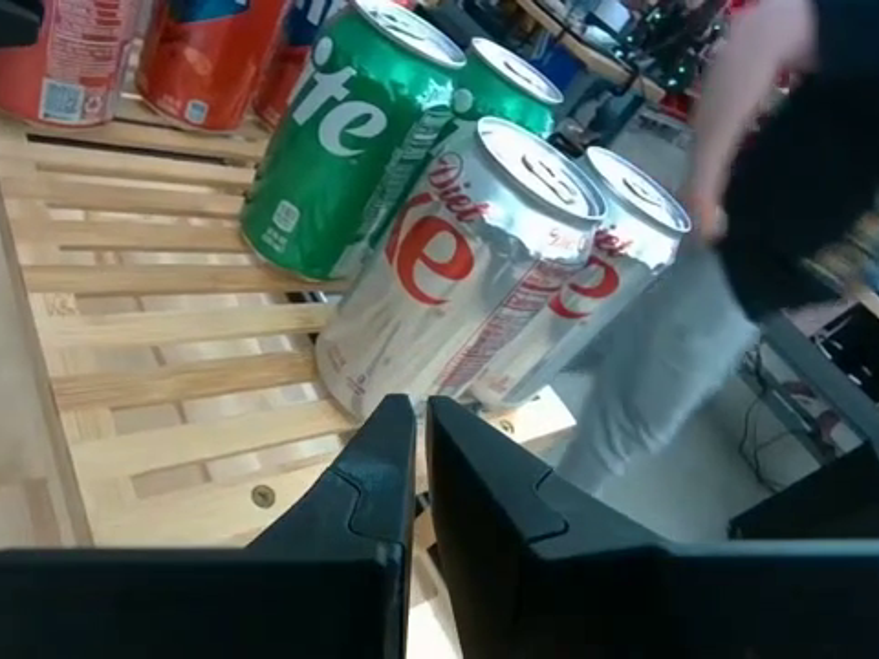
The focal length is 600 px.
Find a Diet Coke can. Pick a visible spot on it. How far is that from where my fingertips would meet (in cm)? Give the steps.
Where the fingertips would meet: pixel (432, 425), depth ≈ 10.9 cm
Diet Coke can: pixel (502, 209), depth ≈ 18.5 cm
Forward = object depth − fingertip depth = 18.5 − 10.9 = 7.6 cm
Right of the fingertips ≈ 2.9 cm
Down from the fingertips ≈ -5.4 cm
Straight-line distance = √(forward² + right² + down²) = √(7.6² + 2.9² + (-5.4)²) = 9.8 cm
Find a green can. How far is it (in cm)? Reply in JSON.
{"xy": [372, 85], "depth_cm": 22.8}
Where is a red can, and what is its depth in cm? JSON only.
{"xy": [52, 81], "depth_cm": 27.1}
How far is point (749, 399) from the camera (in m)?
2.740
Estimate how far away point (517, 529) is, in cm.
6.1
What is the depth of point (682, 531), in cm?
196.5
